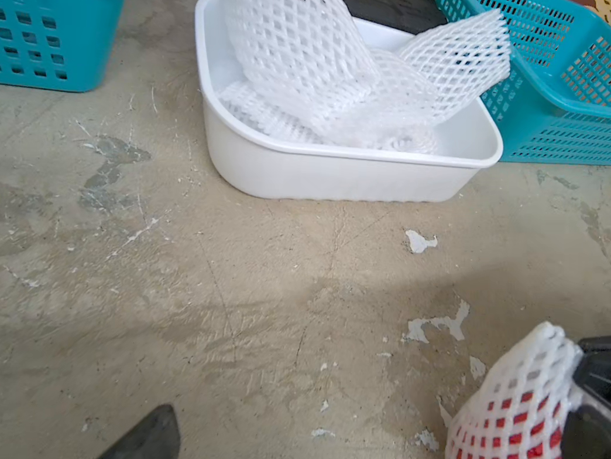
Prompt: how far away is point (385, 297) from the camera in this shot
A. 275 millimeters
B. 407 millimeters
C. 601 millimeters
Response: A

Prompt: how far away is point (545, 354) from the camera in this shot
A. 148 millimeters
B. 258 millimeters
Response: A

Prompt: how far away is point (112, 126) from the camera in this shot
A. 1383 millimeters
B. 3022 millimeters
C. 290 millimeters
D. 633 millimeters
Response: C

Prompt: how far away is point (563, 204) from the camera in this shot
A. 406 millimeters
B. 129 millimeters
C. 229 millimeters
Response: A

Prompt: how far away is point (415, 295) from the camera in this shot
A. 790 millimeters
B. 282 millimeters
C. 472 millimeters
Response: B

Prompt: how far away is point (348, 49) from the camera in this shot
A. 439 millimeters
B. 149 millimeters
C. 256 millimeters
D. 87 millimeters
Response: C

